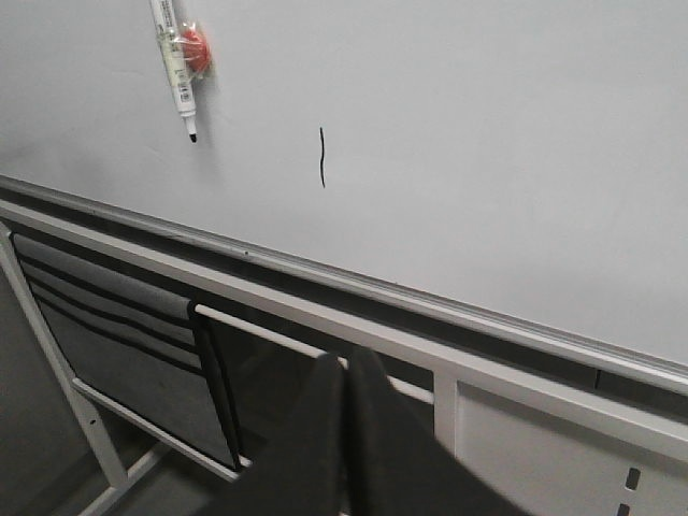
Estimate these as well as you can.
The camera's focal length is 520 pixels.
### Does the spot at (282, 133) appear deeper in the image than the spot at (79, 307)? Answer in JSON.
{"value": false}

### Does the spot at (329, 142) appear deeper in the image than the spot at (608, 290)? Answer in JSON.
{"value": true}

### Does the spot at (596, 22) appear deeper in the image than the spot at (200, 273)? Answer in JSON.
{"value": false}

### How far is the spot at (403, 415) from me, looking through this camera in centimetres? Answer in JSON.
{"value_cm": 8.5}

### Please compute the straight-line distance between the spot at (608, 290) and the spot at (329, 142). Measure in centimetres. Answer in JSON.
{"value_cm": 20.6}

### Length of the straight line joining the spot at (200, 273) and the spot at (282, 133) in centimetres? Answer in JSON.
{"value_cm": 21.9}

